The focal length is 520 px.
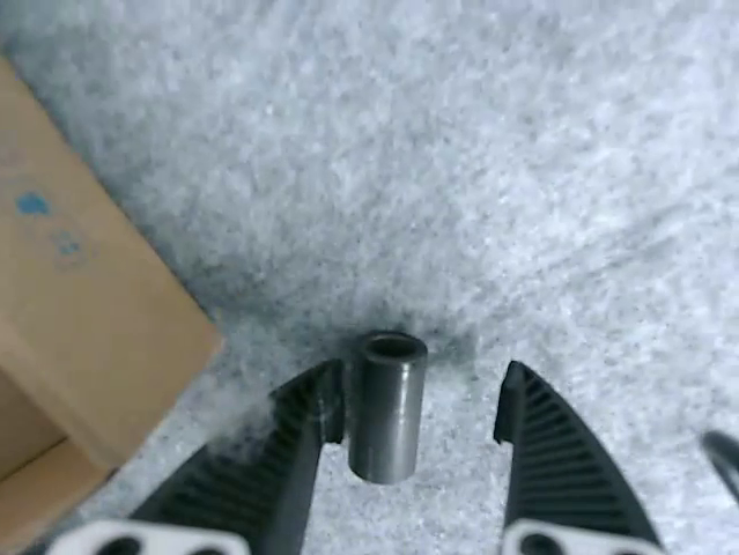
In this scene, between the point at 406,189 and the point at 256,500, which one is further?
the point at 406,189

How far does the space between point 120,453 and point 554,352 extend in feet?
0.332

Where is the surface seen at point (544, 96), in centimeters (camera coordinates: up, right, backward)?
(4.1, 3.9, -11.7)

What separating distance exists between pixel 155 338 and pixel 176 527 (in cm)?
4.9

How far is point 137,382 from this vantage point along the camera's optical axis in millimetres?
107

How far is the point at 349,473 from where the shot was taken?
15.1cm

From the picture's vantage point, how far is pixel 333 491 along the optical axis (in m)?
0.153

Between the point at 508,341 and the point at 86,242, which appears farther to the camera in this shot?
the point at 508,341

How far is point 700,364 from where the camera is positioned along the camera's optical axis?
0.131 m

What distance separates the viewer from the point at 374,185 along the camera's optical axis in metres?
0.126

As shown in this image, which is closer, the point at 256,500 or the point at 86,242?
the point at 256,500

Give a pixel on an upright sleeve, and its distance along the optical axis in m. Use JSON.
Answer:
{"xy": [388, 406], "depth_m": 0.122}

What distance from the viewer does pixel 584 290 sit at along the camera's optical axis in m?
0.129

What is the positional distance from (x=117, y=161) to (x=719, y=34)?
0.462 ft

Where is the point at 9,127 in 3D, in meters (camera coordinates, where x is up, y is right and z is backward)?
(0.030, -0.073, -0.108)

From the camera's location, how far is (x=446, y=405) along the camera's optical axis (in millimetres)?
141

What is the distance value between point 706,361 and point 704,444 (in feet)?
0.077

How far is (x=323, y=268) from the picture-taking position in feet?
0.438
